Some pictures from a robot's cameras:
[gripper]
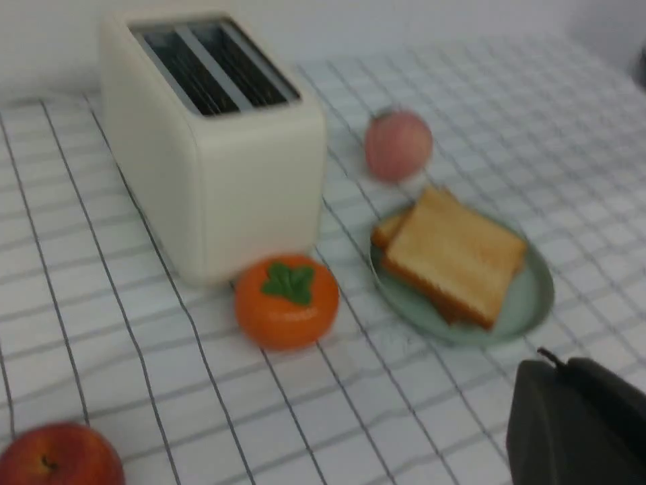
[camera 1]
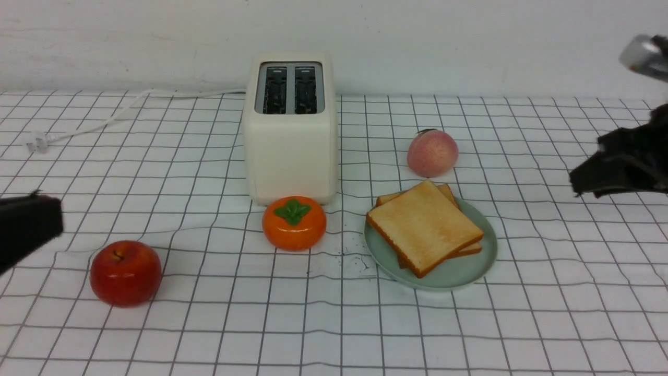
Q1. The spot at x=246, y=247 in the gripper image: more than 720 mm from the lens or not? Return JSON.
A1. {"answer": false}

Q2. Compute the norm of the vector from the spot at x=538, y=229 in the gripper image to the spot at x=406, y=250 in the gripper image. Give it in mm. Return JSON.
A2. {"answer_mm": 217}

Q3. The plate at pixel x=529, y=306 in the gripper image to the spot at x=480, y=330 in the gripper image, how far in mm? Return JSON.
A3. {"answer_mm": 69}

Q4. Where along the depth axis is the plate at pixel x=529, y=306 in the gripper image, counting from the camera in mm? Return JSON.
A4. {"answer_mm": 590}

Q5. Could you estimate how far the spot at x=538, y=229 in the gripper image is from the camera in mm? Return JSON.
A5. {"answer_mm": 689}

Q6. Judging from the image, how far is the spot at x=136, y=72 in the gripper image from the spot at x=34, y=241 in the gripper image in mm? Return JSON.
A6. {"answer_mm": 185}

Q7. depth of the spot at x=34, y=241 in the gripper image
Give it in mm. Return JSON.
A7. {"answer_mm": 548}

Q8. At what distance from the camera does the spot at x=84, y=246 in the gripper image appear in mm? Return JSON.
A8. {"answer_mm": 554}

